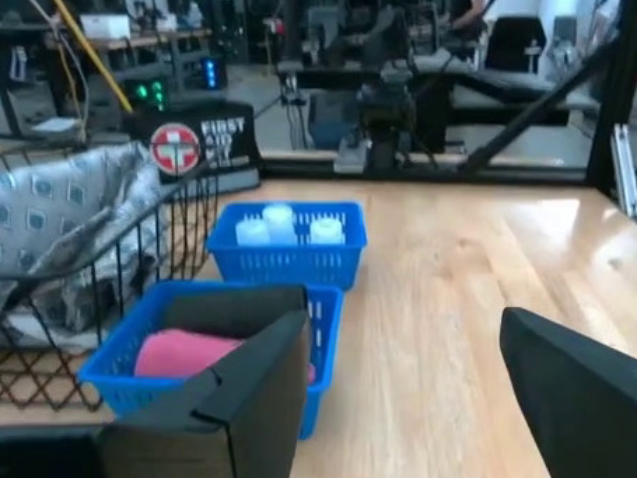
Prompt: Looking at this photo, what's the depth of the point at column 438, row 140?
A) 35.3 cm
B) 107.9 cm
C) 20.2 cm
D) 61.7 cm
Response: B

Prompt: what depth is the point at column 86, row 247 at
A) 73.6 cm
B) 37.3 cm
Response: B

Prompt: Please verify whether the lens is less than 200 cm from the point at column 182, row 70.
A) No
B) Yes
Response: A

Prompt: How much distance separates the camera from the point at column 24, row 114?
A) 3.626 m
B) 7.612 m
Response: A

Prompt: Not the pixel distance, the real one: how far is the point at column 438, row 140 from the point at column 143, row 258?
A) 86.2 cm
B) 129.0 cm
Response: A

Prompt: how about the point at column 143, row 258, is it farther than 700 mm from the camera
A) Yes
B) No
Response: B

